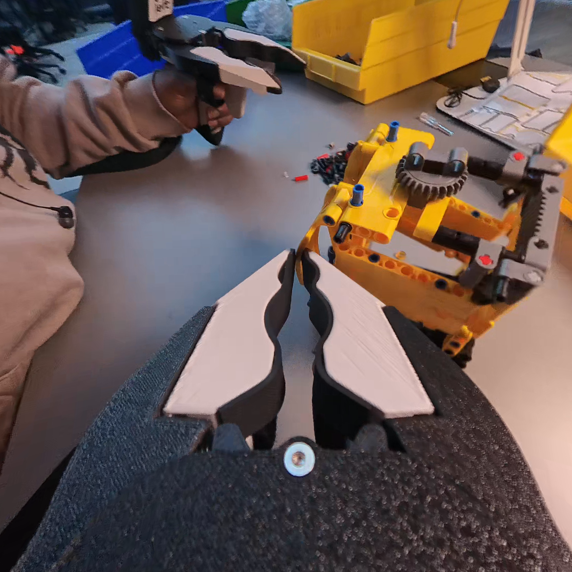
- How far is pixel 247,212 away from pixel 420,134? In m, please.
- ~0.205 m
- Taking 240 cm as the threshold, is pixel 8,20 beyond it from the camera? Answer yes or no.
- yes
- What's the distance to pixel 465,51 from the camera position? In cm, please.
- ~42.9 cm
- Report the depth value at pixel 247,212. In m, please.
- ~0.313 m
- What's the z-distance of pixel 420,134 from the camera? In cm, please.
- ~14.3 cm
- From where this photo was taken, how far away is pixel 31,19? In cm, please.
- ~377.5 cm
